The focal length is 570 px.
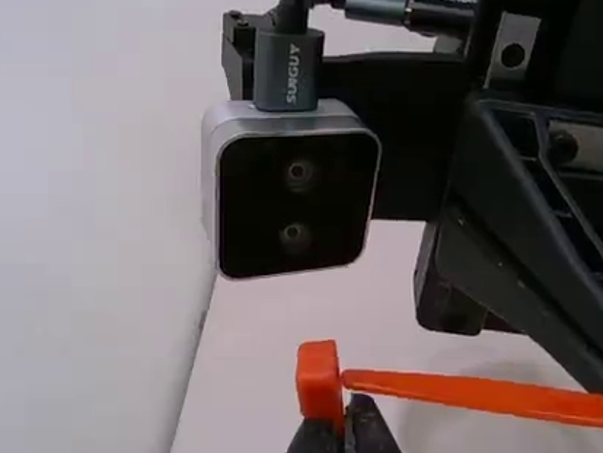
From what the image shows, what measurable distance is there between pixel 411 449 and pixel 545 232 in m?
0.40

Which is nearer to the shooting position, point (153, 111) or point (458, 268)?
point (458, 268)

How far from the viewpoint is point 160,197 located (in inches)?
33.38

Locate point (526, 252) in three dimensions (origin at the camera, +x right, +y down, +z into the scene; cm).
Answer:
(4.4, 0.5, 10.7)

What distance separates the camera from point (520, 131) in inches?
4.79

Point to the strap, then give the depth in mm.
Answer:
(490, 396), 81 mm

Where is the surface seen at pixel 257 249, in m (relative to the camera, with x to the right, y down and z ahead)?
(-0.011, 0.006, 0.147)

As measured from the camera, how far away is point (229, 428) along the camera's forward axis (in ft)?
1.97

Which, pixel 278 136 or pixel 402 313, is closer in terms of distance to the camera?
pixel 278 136

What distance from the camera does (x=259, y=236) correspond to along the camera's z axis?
0.15 meters

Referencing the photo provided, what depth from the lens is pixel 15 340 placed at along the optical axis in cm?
50.5

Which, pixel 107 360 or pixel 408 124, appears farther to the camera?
pixel 107 360

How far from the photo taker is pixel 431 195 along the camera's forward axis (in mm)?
166

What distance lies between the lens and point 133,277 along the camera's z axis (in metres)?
0.71

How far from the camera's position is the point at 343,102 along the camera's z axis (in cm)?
15.0

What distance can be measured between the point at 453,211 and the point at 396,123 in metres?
0.03

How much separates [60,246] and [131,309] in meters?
0.12

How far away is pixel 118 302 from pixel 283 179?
567 millimetres
